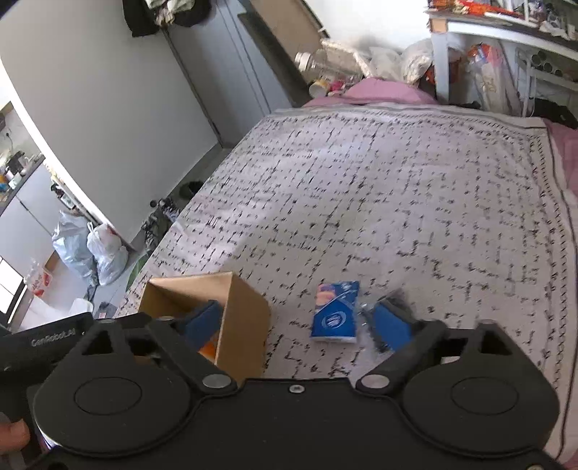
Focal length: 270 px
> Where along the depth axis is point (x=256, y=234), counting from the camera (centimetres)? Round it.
About 43 centimetres.
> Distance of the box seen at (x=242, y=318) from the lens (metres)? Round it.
It's 0.27 metres away.
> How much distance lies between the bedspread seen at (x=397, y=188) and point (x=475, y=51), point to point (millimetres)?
I'd say 710 millimetres.
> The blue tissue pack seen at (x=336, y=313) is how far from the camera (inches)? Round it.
Somewhere near 11 inches.
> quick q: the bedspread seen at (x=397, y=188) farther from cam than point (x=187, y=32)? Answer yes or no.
no
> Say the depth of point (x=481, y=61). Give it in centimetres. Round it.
I'd estimate 57 centimetres.
